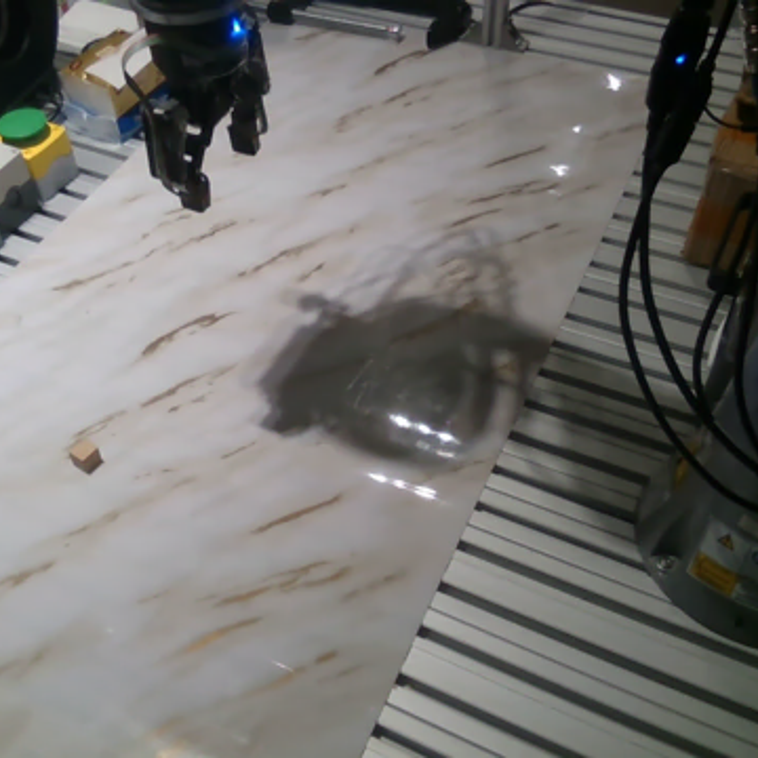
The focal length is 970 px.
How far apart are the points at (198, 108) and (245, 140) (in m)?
0.10
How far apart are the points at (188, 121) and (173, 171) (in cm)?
4.7
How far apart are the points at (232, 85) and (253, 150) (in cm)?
9.4
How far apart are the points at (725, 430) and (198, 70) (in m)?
0.47
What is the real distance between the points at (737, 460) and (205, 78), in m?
0.48
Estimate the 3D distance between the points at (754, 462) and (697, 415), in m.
0.07
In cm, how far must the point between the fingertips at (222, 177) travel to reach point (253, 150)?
4.4
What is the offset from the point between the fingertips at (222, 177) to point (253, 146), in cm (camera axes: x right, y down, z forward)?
2.6, -3.2, 1.6
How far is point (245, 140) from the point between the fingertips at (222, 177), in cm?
4.4
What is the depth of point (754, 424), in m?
0.68
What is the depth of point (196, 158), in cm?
78.0
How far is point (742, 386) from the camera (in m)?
0.69
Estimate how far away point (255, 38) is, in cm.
80.4
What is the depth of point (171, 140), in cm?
74.1
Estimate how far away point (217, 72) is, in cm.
73.6
